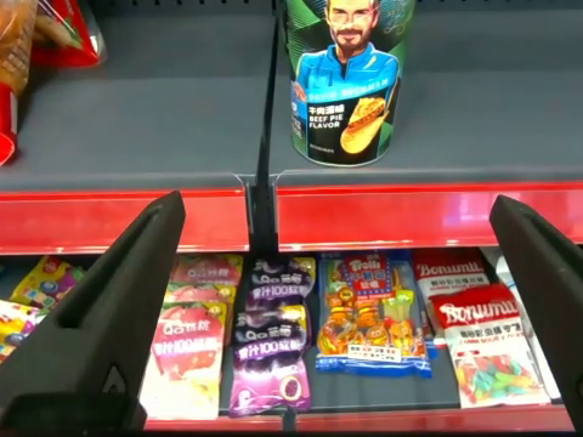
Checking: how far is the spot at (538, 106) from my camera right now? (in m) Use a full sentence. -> In camera coordinates, the spot at (538, 106) has a depth of 0.292 metres.
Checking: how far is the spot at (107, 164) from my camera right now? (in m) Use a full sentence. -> In camera coordinates, the spot at (107, 164) has a depth of 0.258 metres.
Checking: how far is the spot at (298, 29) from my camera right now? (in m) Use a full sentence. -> In camera coordinates, the spot at (298, 29) has a depth of 0.204 metres.
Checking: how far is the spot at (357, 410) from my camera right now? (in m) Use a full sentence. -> In camera coordinates, the spot at (357, 410) has a depth of 0.529 metres.
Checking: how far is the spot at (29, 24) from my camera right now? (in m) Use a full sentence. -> In camera coordinates, the spot at (29, 24) has a depth of 0.315 metres.
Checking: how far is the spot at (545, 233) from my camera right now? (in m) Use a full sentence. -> In camera coordinates, the spot at (545, 233) has a depth of 0.101 metres.
